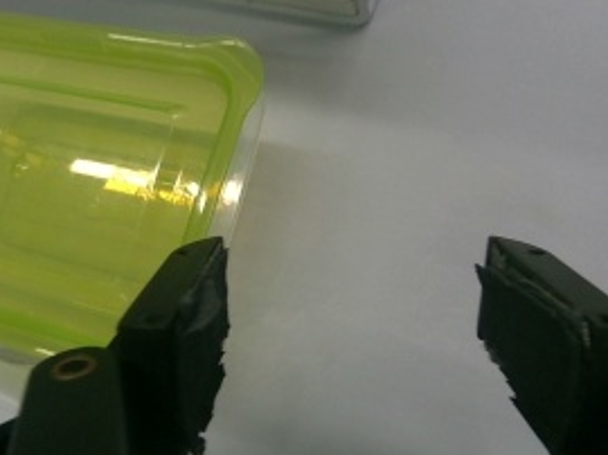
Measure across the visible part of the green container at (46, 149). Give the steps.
True size: about 14.4 cm
Opposite edges: (23, 349), (60, 22)
Apparent size = sqrt((60 - 23)^2 + (349 - 22)^2) = 329 px
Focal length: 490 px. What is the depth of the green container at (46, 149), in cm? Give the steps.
Distance = focal length * true size / apparent size = 490 * 14.4 / 329 = 21.4 cm
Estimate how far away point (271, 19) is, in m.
0.216
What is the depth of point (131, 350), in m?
0.071
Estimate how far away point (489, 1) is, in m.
0.199
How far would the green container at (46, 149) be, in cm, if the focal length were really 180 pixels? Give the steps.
Distance = focal length * true size / apparent size = 180 * 14.4 / 329 = 7.9 cm
